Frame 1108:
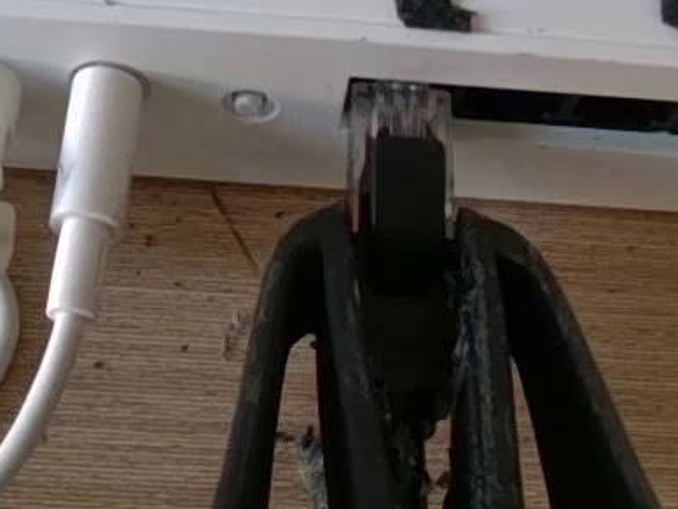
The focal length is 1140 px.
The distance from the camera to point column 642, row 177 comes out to 5.7 in.
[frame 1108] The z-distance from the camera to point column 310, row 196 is 5.9 in.
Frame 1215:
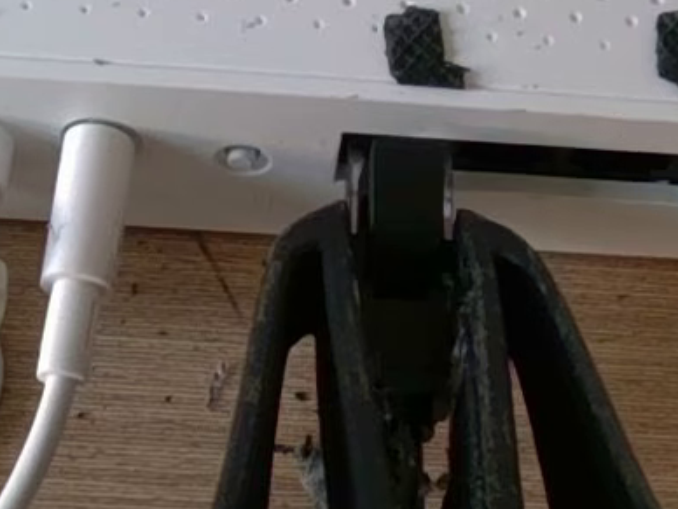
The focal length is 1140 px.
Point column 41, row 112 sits 4.7 in from the camera.
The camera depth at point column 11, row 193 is 5.3 in.
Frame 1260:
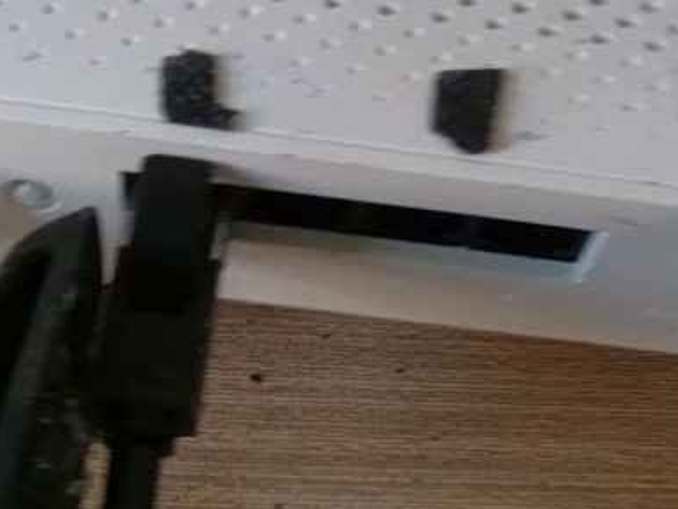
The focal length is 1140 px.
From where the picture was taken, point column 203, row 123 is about 4.2 in away.
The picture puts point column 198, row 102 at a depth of 4.2 in.
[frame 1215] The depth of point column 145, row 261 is 5.6 in.
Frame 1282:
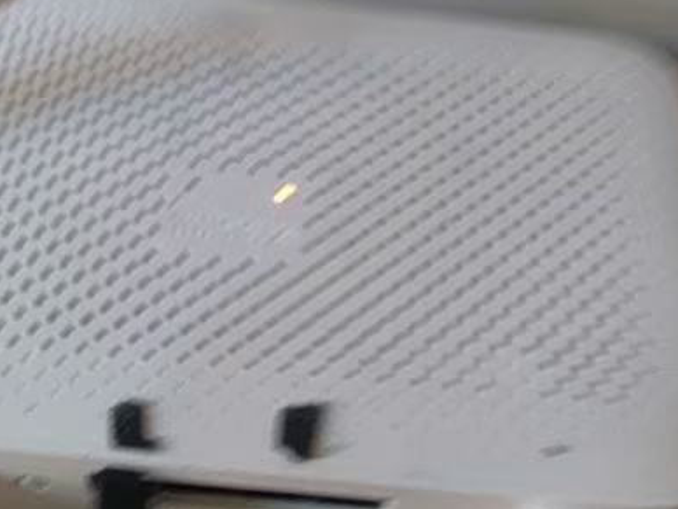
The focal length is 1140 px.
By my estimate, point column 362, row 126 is 9.5 in from the camera.
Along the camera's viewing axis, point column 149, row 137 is 9.3 in out.
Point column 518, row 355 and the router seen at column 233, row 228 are 2.4 in apart.
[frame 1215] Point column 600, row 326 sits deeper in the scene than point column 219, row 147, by 0.8 in.
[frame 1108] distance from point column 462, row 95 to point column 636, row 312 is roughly 1.5 in
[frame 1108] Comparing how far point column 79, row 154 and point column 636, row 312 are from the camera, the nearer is point column 79, row 154.
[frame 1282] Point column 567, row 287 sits 9.0 in from the camera.
